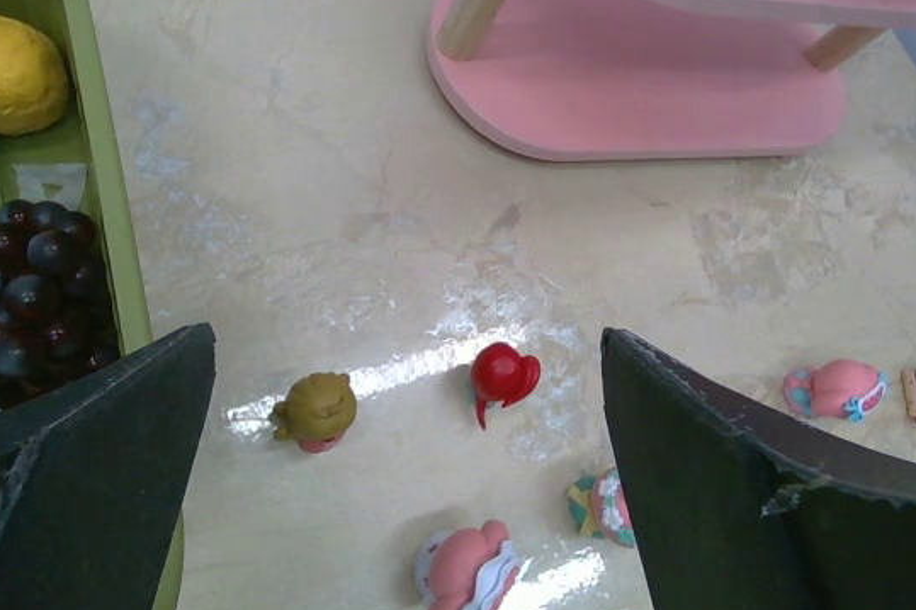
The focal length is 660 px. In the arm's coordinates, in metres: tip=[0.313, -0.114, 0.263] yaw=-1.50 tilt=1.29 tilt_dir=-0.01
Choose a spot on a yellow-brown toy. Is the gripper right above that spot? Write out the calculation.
Yellow-brown toy: at (318, 410)
Where the gripper would land: (296, 459)
Gap right in the picture: about 0.004 m
Gap up in the picture: about 0.018 m
Picture right, in the arm's axes = (cos(yaw), sin(yaw)) = (cos(-1.50), sin(-1.50)) = (0.071, -0.997)
Picture up, in the arm's axes = (-sin(yaw), cos(yaw)) = (0.997, 0.071)
Move = gap right * picture right + gap up * picture up = 0.004 * (0.071, -0.997) + 0.018 * (0.997, 0.071) = (0.018, -0.003) m
New position = tip + move = (0.313, -0.114) + (0.018, -0.003) = (0.331, -0.117) m
Length of the move = sqrt(0.018^2 + (-0.003)^2) = 0.018 m
Lined up (within 0.02 m)? 0.018 < 0.02, so yes
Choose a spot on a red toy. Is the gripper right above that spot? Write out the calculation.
Red toy: at (503, 372)
Where the gripper would land: (296, 459)
Gap right in the picture: about 0.107 m
Gap up in the picture: about 0.045 m
Picture right, in the arm's axes = (cos(yaw), sin(yaw)) = (cos(-1.50), sin(-1.50)) = (0.071, -0.997)
Picture up, in the arm's axes = (-sin(yaw), cos(yaw)) = (0.997, 0.071)
Move = gap right * picture right + gap up * picture up = 0.107 * (0.071, -0.997) + 0.045 * (0.997, 0.071) = (0.052, -0.103) m
New position = tip + move = (0.313, -0.114) + (0.052, -0.103) = (0.365, -0.217) m
Length of the move = sqrt(0.052^2 + (-0.103)^2) = 0.115 m
Lined up (within 0.02 m)? 0.115 >= 0.02, so no
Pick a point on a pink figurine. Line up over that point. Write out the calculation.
Pink figurine: at (466, 568)
Where the gripper would land: (296, 459)
Gap right in the picture: about 0.081 m
Gap up in the picture: about -0.054 m
Picture right, in the arm's axes = (cos(yaw), sin(yaw)) = (cos(-1.50), sin(-1.50)) = (0.071, -0.997)
Picture up, in the arm's axes = (-sin(yaw), cos(yaw)) = (0.997, 0.071)
Move = gap right * picture right + gap up * picture up = 0.081 * (0.071, -0.997) + (-0.054) * (0.997, 0.071) = (-0.048, -0.085) m
New position = tip + move = (0.313, -0.114) + (-0.048, -0.085) = (0.265, -0.199) m
Length of the move = sqrt((-0.048)^2 + (-0.085)^2) = 0.098 m
Lined up to begin with (within 0.02 m)? 0.098 >= 0.02, so no
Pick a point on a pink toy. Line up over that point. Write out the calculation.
Pink toy: at (843, 389)
Where the gripper would land: (296, 459)
Gap right in the picture: about 0.352 m
Gap up in the picture: about 0.046 m
Picture right, in the arm's axes = (cos(yaw), sin(yaw)) = (cos(-1.50), sin(-1.50)) = (0.071, -0.997)
Picture up, in the arm's axes = (-sin(yaw), cos(yaw)) = (0.997, 0.071)
Move = gap right * picture right + gap up * picture up = 0.352 * (0.071, -0.997) + 0.046 * (0.997, 0.071) = (0.071, -0.348) m
New position = tip + move = (0.313, -0.114) + (0.071, -0.348) = (0.384, -0.462) m
Length of the move = sqrt(0.071^2 + (-0.348)^2) = 0.355 m
Lined up to begin with (within 0.02 m)? 0.355 >= 0.02, so no
